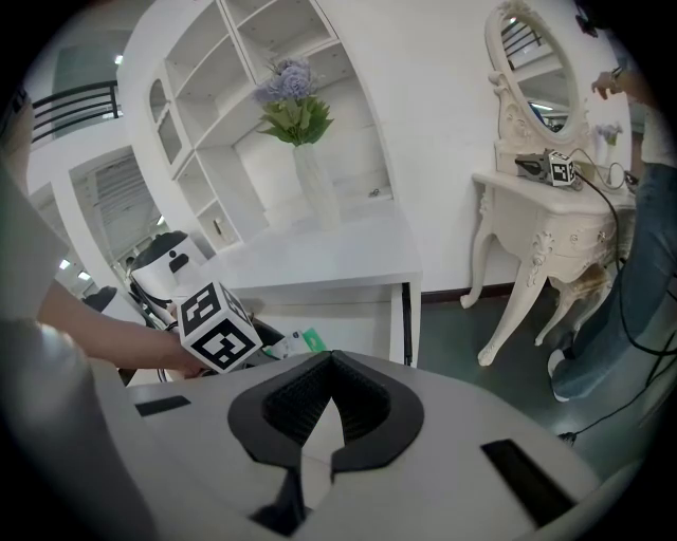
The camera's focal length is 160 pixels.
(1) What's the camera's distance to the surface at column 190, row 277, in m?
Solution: I'd say 0.624 m.
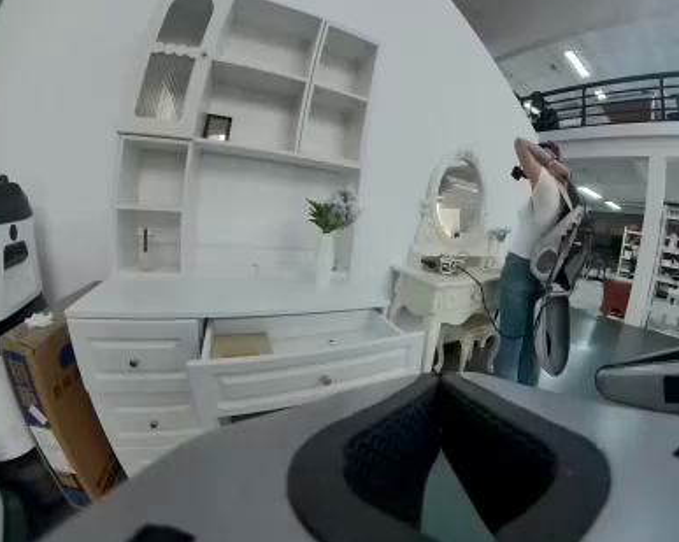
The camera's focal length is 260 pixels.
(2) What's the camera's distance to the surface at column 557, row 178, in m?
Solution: I'd say 1.014 m.
